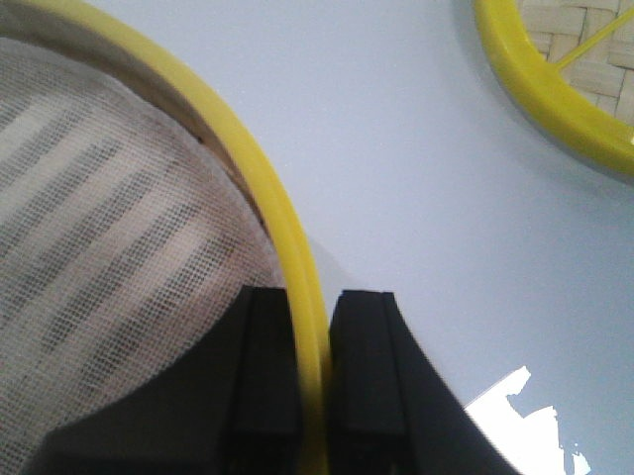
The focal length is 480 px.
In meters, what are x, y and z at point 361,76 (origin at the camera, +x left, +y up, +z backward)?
(-0.024, 0.076, -0.267)

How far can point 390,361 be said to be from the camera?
88 millimetres

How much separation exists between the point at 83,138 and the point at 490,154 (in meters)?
0.194

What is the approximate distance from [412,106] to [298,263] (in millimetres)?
186

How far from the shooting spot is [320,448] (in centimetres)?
8.9

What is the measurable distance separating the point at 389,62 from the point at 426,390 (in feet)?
0.727

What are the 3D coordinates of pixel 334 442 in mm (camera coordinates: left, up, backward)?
(-3, -35, -76)

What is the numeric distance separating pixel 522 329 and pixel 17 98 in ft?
0.743

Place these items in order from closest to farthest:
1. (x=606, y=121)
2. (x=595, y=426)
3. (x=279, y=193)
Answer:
(x=279, y=193)
(x=595, y=426)
(x=606, y=121)

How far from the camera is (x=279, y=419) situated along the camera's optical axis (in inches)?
2.91

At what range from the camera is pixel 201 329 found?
14.3 centimetres

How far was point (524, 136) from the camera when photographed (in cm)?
26.0

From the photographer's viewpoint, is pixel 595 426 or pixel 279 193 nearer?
pixel 279 193

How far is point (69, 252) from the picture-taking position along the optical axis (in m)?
0.149

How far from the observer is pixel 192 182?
0.153m

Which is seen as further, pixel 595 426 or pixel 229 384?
pixel 595 426

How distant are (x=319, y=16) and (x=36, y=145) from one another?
176mm

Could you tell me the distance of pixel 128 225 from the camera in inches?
5.89

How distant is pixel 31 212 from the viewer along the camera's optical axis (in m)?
0.152

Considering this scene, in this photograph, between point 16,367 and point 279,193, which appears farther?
point 16,367

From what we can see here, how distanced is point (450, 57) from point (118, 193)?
0.199m

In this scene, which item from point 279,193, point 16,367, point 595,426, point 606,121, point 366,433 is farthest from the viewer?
point 606,121

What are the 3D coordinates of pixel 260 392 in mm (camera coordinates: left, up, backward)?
(9, -29, -79)
